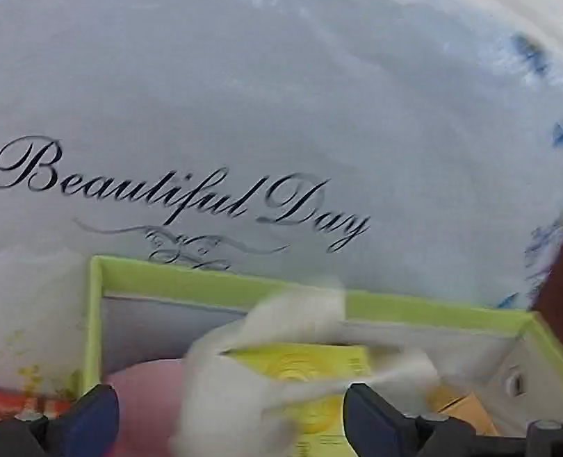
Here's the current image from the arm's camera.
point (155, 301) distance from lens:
240 millimetres.
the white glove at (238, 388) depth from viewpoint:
180 millimetres.
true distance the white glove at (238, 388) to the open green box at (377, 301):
117 millimetres.
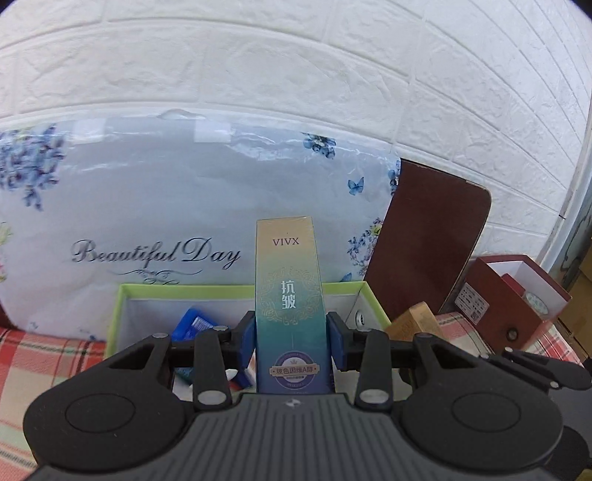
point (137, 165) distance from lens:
188 millimetres.
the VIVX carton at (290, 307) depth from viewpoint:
135 millimetres.
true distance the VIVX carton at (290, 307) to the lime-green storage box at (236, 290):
155 millimetres.
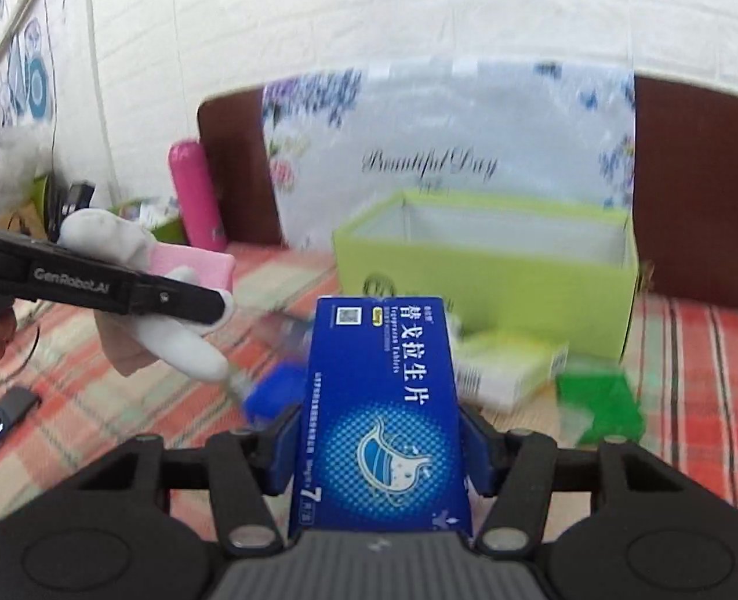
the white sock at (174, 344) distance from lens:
177 millimetres.
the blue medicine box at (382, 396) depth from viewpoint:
129 millimetres.
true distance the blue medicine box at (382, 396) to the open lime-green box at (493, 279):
241 millimetres.
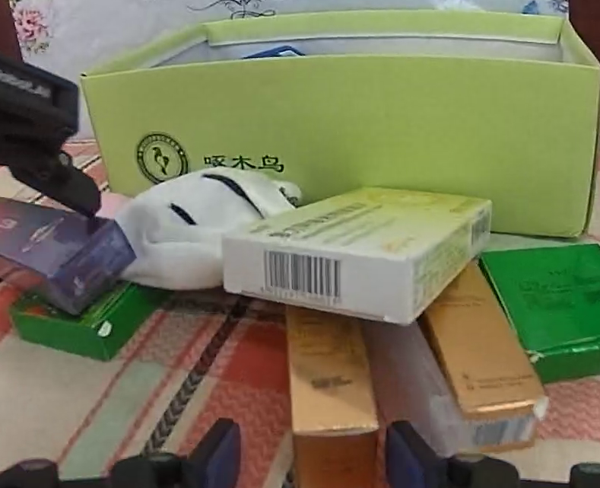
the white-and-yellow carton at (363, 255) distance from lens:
162 millimetres.
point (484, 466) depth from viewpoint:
88 millimetres.
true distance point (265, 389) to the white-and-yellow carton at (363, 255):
70 millimetres.
